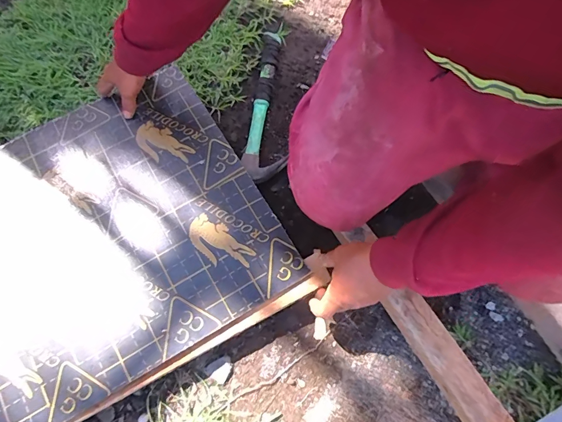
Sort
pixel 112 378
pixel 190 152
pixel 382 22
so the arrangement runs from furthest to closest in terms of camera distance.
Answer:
pixel 190 152
pixel 112 378
pixel 382 22

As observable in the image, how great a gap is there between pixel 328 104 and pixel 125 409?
0.503m

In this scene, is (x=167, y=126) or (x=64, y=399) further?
(x=167, y=126)

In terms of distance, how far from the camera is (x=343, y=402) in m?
0.551

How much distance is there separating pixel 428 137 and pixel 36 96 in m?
0.702

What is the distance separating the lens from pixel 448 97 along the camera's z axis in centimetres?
42.7

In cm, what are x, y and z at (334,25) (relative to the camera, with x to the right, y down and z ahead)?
(10.8, -38.5, 78.7)

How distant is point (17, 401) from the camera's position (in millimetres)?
458

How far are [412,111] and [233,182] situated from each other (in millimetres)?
281

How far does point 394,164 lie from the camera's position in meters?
0.463

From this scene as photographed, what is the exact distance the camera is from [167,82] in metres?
0.653

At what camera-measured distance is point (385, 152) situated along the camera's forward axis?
450mm

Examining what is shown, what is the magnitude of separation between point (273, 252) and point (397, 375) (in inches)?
10.33

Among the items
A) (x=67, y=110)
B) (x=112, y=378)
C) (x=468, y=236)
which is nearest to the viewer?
(x=468, y=236)

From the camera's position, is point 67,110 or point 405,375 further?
point 67,110

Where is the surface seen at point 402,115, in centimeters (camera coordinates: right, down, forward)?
(13.7, -10.8, 43.6)

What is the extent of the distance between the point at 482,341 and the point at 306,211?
1.141 feet

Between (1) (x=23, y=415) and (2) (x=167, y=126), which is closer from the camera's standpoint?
(1) (x=23, y=415)

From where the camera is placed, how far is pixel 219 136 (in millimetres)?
618

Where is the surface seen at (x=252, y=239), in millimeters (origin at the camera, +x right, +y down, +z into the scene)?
(-44, 43, 558)

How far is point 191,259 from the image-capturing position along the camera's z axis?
0.541 metres

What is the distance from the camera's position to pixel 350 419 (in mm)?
544

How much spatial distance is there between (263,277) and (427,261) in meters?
0.236
